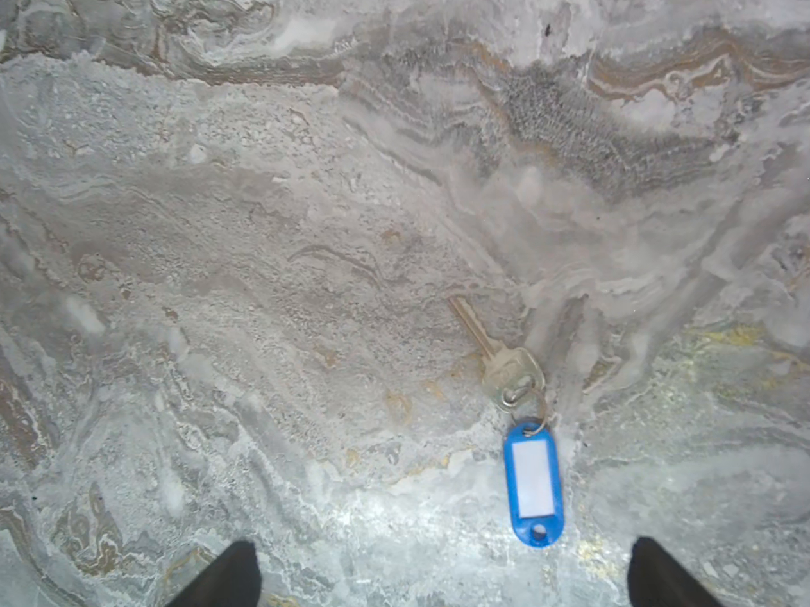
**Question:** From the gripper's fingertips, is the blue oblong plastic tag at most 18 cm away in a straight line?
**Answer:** yes

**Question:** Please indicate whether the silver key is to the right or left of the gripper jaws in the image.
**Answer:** right

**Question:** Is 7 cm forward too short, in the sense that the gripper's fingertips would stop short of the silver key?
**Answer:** yes

